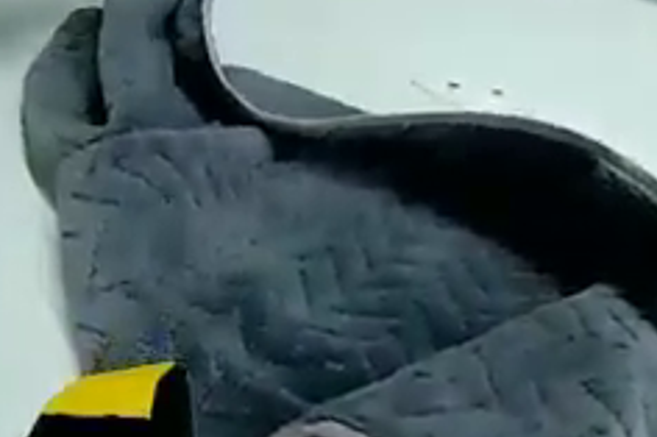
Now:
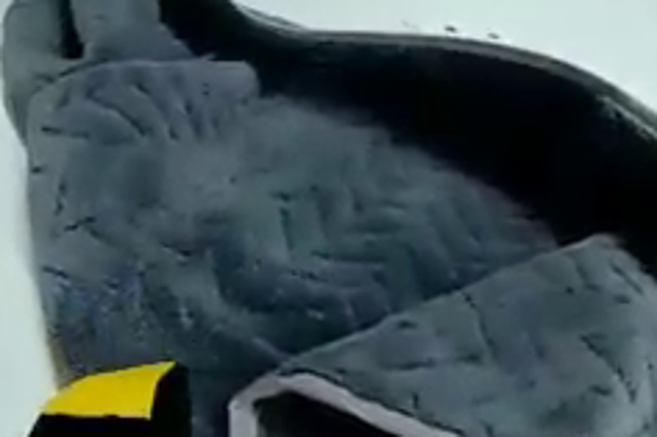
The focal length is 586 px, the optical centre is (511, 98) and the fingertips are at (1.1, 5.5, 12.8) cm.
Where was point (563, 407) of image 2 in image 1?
out of view
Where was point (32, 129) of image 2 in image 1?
[61, 194]
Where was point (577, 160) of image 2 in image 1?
[575, 216]
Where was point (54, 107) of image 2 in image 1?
[83, 174]
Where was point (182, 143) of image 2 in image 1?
[204, 208]
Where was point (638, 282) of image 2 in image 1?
[635, 328]
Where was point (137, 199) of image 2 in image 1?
[165, 261]
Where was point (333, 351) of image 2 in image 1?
[353, 400]
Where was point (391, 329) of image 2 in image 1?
[406, 379]
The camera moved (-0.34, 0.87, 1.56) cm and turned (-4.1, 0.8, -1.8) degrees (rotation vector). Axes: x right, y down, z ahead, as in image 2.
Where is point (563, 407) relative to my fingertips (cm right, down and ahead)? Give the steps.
In image 1: out of view, so can't triangulate
Depth ≈ 14.2 cm
Right of the camera ≈ 1.4 cm
Down from the camera ≈ 8.3 cm
From the fingertips = (right, down, depth) − fingertips = (1.4, 8.3, 14.2) − (1.1, 5.5, 12.8) = (0.3, 2.8, 1.4) cm
Between the fingers? no
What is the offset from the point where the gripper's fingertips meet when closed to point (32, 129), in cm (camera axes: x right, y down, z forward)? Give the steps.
In image 1: (61, 194)
Lens distortion: too large to triangulate
Depth ≈ 16.1 cm
Right of the camera ≈ -17.5 cm
Down from the camera ≈ 1.1 cm
From the fingertips = (right, down, depth) − fingertips = (-17.5, 1.1, 16.1) − (1.1, 5.5, 12.8) = (-18.6, -4.4, 3.3) cm
Between the fingers? no
